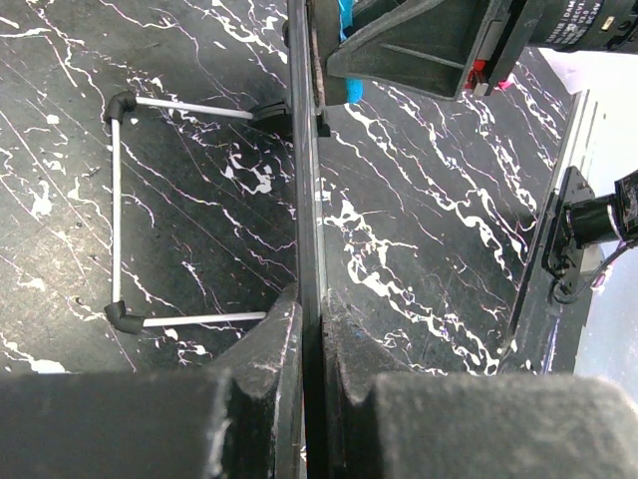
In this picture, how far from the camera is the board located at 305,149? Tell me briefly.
Roughly 12.8 cm from the viewpoint.
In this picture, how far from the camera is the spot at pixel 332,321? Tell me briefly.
Roughly 10.8 cm from the viewpoint.
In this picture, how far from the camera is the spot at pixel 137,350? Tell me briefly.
Roughly 26.5 cm from the viewpoint.
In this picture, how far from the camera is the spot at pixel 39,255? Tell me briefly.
Roughly 24.7 cm from the viewpoint.
